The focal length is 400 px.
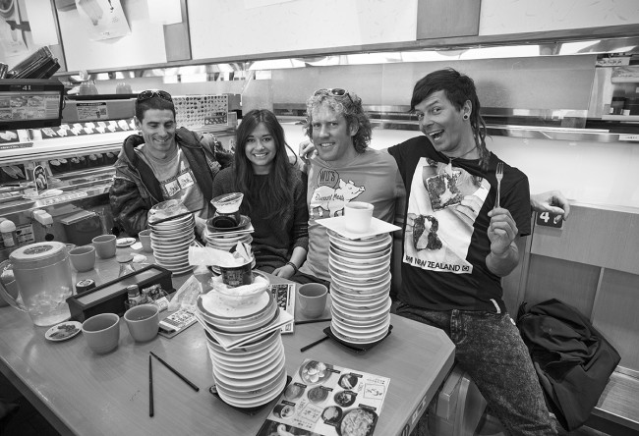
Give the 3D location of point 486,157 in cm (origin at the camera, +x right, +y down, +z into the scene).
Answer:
(73, -26, 174)

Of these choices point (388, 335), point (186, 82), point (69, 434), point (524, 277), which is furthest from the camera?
point (186, 82)

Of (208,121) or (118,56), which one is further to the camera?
(118,56)

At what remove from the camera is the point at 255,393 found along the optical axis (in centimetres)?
95

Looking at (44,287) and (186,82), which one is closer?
(44,287)

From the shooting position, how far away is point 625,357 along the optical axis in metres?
2.05

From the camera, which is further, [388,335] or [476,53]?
[476,53]

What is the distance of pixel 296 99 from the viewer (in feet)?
10.4

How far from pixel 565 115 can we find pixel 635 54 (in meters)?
0.36

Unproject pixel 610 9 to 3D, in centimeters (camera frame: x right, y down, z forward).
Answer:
(135, -97, 184)

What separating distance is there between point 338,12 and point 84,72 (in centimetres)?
390

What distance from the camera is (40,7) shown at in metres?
5.30

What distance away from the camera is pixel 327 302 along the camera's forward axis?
1.42m

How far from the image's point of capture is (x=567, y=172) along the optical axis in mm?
2117

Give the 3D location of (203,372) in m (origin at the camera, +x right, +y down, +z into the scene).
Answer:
(-0.32, 0.42, 1.09)

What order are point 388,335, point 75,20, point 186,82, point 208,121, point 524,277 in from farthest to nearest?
1. point 75,20
2. point 186,82
3. point 208,121
4. point 524,277
5. point 388,335

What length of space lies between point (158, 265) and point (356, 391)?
0.97 m

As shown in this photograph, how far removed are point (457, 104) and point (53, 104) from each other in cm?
207

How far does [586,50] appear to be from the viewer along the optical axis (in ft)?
6.30

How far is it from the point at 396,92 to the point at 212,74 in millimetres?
1862

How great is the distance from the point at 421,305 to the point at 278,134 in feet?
3.68

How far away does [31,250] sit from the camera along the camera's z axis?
1356 mm

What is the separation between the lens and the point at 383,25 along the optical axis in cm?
258
